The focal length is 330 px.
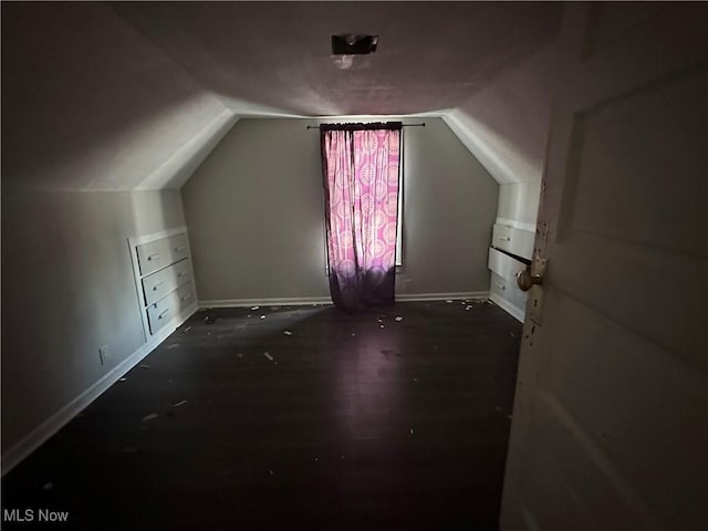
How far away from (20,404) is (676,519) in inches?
98.5

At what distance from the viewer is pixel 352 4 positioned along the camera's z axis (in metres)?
1.17

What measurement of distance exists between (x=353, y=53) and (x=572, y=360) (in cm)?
156

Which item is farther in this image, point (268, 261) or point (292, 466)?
point (268, 261)

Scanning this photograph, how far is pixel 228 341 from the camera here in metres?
2.99

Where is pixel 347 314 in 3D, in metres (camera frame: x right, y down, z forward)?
(-0.07, 0.53, 3.55)

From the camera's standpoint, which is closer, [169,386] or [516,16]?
[516,16]

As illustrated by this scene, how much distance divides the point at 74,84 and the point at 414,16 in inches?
54.2

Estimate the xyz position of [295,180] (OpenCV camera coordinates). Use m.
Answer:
(-0.62, -0.91, 3.55)

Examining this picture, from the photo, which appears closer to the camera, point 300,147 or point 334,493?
point 334,493

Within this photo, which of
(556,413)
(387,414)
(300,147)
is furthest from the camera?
(300,147)

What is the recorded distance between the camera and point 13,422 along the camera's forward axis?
164 centimetres

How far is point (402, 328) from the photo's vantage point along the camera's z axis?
3199mm

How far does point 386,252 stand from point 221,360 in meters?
1.94

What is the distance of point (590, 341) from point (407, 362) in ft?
6.34

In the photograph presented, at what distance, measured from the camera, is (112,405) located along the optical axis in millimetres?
2115

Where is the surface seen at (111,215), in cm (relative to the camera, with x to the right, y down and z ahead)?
(-178, -37, 242)

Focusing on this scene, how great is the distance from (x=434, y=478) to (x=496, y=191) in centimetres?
304

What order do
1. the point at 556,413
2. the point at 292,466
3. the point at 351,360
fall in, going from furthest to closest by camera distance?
the point at 351,360 → the point at 292,466 → the point at 556,413

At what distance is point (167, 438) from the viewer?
1.82 metres

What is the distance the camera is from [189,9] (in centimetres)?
118

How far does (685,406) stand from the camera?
52 cm

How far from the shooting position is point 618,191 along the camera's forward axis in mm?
652
